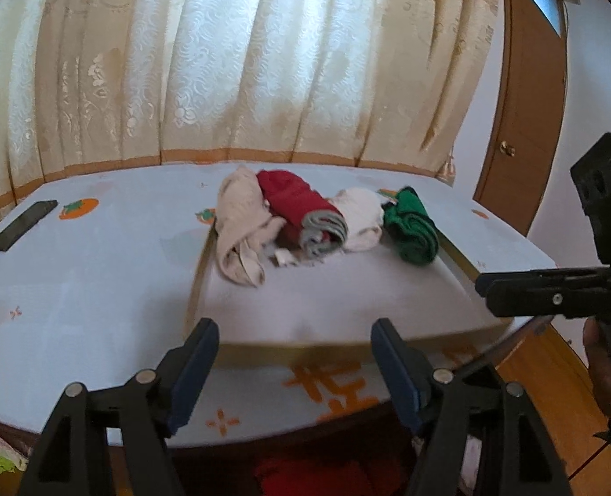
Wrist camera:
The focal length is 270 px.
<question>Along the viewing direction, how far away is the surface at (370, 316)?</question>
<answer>About 23.4 cm.</answer>
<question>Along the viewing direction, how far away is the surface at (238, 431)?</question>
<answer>About 13.0 cm.</answer>
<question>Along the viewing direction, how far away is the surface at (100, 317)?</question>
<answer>About 17.6 cm.</answer>
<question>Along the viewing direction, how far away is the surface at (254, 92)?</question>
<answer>About 50.4 cm.</answer>
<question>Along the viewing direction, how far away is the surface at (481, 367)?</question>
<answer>About 20.2 cm.</answer>
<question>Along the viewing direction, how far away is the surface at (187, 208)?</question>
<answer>About 36.7 cm.</answer>
